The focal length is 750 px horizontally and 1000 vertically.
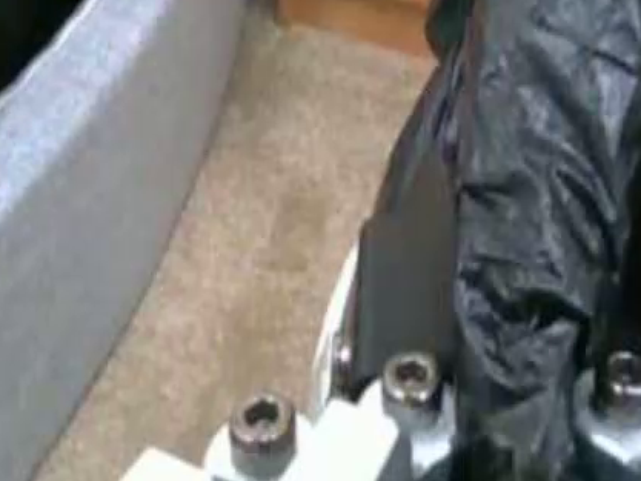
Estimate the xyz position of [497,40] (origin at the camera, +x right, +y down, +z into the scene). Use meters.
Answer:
(0.027, -0.023, 0.112)

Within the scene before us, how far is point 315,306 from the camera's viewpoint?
62.8 cm

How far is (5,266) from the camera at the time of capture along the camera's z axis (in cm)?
44.6

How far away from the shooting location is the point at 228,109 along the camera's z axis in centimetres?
76.5

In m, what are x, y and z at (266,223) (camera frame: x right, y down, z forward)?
(-0.046, -0.012, 0.678)

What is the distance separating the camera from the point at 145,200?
1.913 ft

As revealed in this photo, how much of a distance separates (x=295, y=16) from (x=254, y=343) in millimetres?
348

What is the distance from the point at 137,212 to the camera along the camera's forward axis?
22.79 inches

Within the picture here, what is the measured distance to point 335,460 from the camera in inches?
3.26

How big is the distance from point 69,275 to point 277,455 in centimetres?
44.5

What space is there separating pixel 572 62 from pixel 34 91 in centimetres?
42.9

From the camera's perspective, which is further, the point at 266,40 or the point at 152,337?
the point at 266,40

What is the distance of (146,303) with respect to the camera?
0.626 m

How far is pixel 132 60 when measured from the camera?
1.716 feet

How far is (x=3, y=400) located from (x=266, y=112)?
1.173ft

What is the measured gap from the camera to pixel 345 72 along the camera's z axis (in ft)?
2.635

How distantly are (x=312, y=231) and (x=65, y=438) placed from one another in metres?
0.237

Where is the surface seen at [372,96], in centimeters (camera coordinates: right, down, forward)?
(5.6, -11.4, 78.4)

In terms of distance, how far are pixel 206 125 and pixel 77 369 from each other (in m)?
0.221
